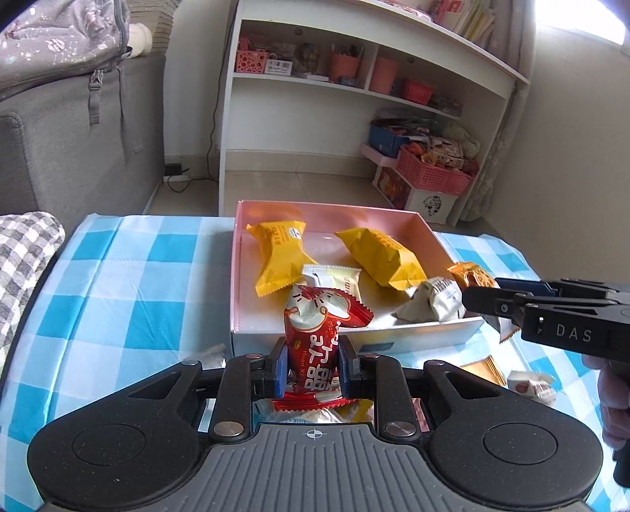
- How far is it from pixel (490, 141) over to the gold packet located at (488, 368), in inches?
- 41.3 inches
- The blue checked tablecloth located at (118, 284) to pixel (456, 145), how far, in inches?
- 45.5 inches
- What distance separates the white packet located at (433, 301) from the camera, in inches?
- 10.7 inches
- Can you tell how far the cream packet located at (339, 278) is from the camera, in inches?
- 11.4 inches
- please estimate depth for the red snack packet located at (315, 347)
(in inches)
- 5.0 inches
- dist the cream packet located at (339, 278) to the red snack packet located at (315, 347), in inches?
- 6.5 inches
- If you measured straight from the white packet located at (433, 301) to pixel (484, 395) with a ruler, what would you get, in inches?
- 8.3 inches
